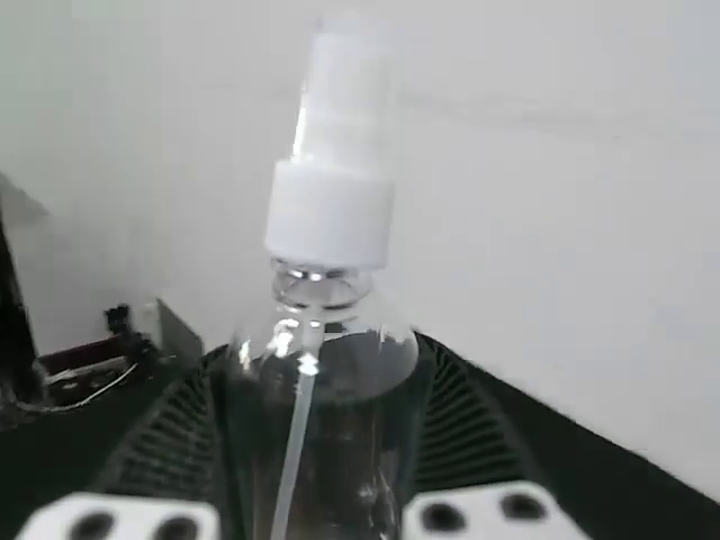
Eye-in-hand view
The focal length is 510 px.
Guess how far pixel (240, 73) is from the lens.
55.1 cm
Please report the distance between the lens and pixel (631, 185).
33.3 cm
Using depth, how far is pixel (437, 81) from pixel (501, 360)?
24.0 cm
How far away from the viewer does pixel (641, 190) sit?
33.0 cm
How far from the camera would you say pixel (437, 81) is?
39.8 cm
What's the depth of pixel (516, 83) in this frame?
35.4 cm
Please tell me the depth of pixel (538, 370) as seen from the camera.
42.3 cm
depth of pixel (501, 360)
44.6 cm
